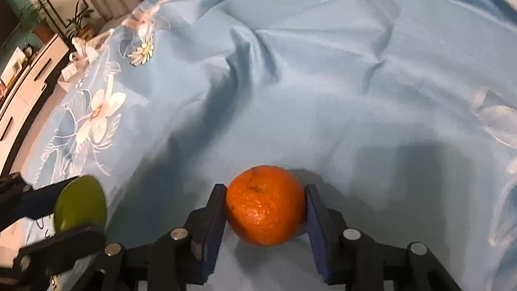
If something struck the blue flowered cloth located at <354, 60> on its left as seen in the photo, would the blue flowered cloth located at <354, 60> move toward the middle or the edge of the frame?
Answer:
the edge
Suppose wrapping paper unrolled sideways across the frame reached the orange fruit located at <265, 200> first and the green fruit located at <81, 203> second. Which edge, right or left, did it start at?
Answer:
right
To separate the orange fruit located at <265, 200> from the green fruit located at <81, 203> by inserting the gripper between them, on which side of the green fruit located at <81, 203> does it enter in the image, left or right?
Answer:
right
